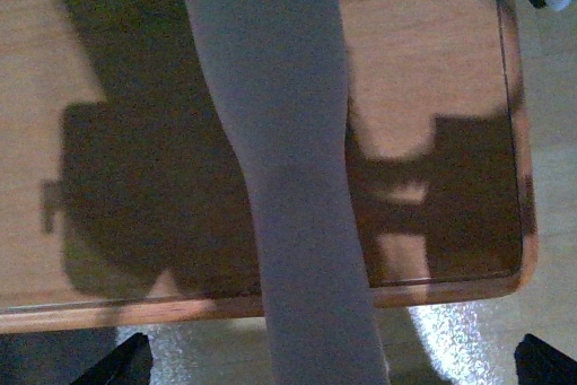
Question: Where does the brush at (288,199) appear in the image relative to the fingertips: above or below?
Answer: In the image, the brush at (288,199) is above the fingertips.

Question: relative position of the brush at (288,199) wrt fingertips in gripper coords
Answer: Along the gripper's own axes, the brush at (288,199) is offset from the fingertips by 0.009 metres left, 0.024 metres up and 0.029 metres forward.

